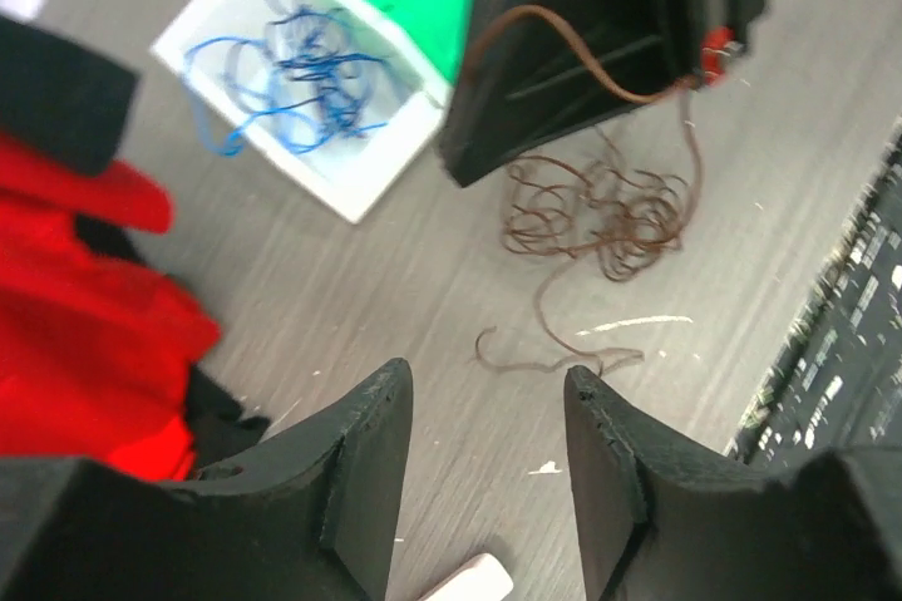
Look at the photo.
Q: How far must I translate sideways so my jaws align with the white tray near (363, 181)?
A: left by 9.1 centimeters
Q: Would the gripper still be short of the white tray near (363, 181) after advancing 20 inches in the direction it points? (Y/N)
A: N
